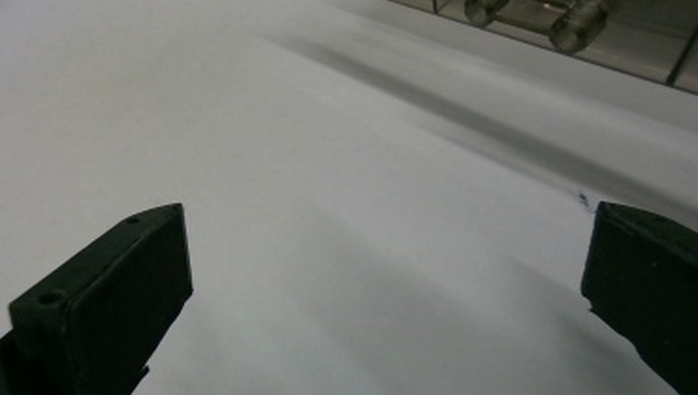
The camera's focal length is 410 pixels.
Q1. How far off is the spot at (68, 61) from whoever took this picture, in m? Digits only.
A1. 0.244

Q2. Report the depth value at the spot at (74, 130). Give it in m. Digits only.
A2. 0.204

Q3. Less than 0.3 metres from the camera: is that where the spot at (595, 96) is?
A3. yep

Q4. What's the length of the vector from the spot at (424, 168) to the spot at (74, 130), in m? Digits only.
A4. 0.177

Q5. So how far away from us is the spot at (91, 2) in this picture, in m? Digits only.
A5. 0.284

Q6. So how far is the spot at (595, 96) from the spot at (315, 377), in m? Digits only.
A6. 0.136

